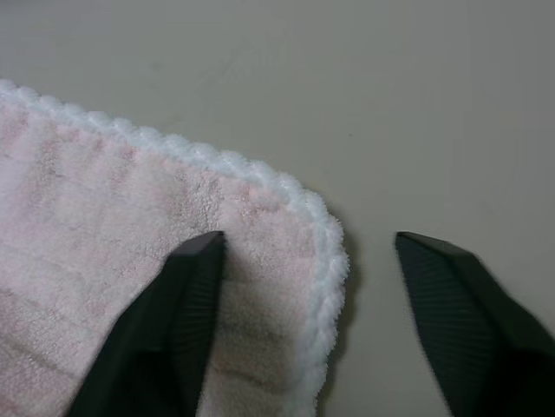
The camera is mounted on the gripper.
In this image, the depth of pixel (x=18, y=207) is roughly 11.8 centimetres.
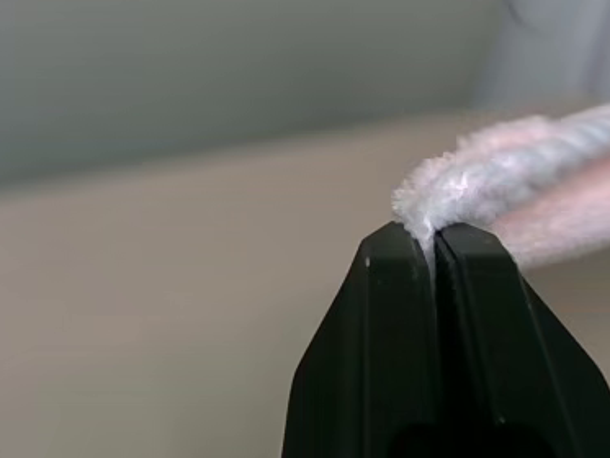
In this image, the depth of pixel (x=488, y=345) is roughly 6.6 centimetres.
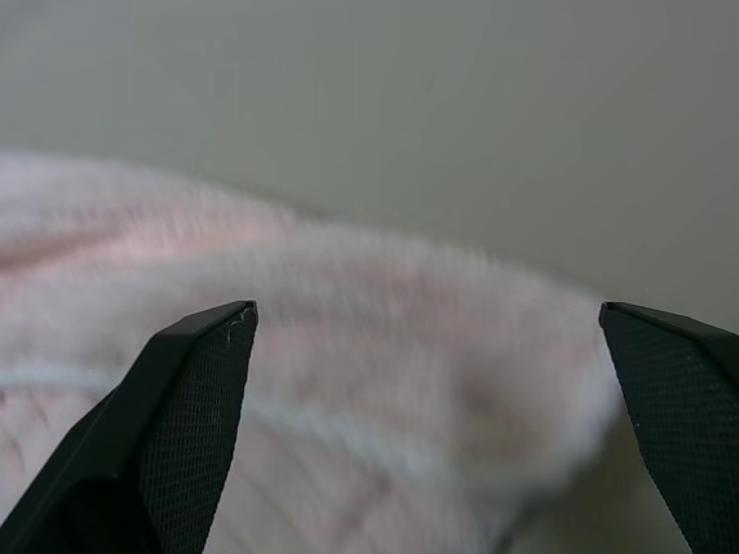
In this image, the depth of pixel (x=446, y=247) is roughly 17.3 centimetres.
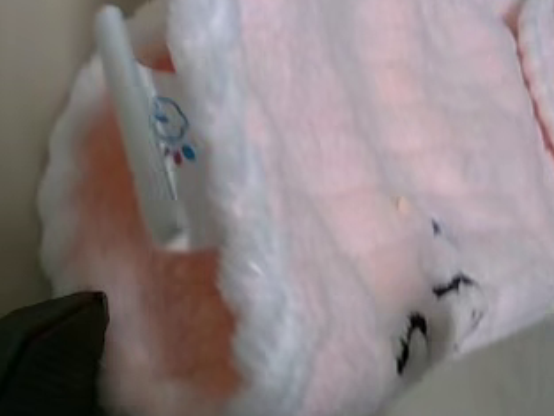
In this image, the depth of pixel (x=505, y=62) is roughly 21.6 centimetres.
